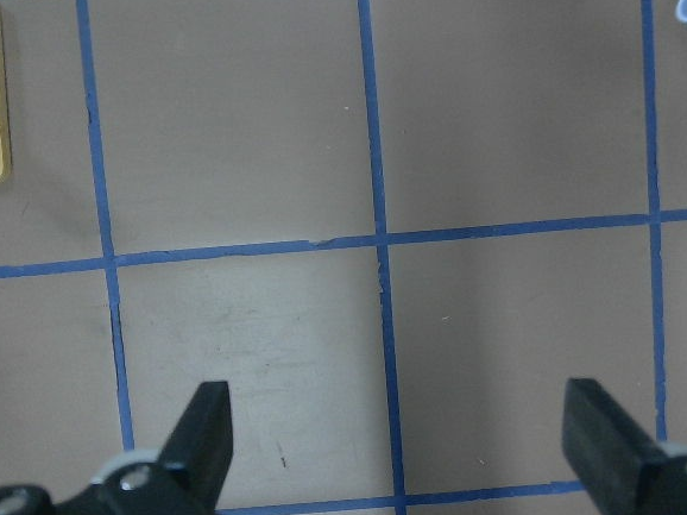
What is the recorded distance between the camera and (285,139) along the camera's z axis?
1.571 feet

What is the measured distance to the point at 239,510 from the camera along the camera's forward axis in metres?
0.50

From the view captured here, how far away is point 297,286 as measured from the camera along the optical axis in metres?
0.49

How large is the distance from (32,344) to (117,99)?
0.23 m

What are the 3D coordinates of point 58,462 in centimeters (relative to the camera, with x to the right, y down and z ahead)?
(-25.5, 18.3, 50.3)

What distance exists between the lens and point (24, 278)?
0.49 metres

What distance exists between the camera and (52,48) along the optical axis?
477mm

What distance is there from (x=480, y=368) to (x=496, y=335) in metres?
0.03

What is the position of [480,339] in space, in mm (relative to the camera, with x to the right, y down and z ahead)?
(121, 72, 487)

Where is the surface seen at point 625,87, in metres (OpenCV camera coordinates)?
(0.242, -0.146, 0.470)

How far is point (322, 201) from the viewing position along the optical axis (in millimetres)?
482

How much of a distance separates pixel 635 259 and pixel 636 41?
0.19 metres

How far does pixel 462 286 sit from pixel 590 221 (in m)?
0.12

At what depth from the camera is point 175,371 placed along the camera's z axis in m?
0.49

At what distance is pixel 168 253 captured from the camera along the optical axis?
0.49 metres

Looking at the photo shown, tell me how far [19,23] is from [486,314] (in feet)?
1.55

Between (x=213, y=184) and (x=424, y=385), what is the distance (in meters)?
0.26

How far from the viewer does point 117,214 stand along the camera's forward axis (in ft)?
1.60
